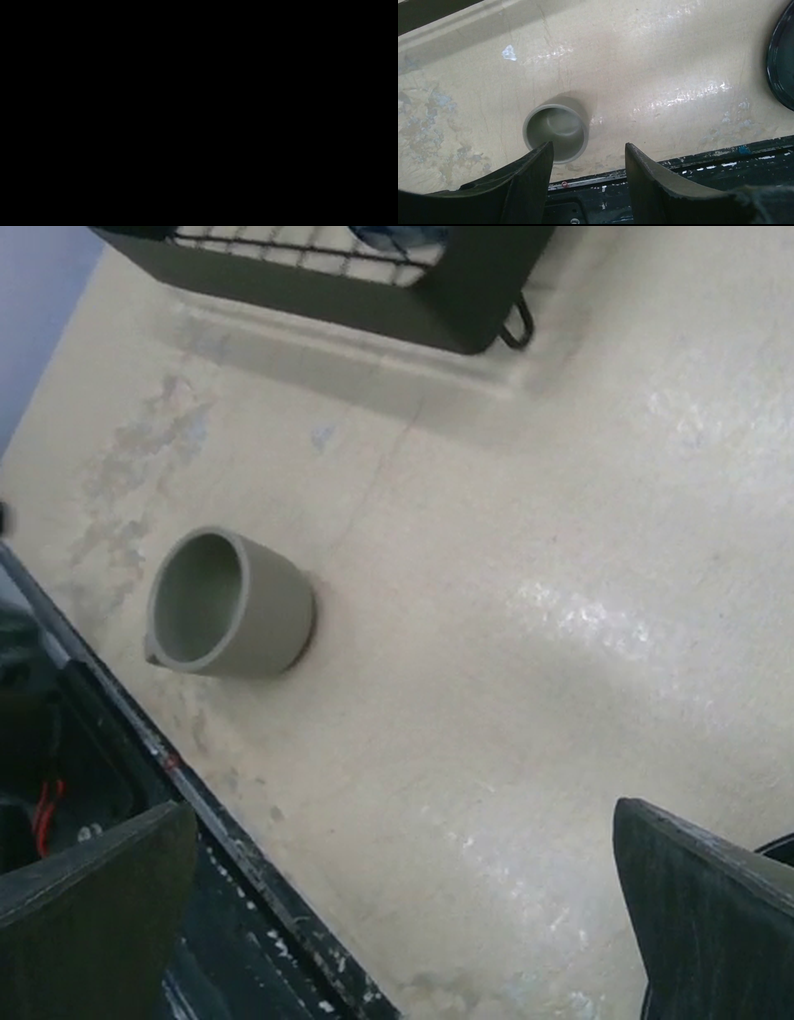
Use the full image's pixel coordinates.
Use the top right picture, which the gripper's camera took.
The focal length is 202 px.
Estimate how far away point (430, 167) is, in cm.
28.7
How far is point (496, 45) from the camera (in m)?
0.228
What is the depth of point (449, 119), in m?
0.261
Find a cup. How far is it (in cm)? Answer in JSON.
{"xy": [556, 133], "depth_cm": 25.2}
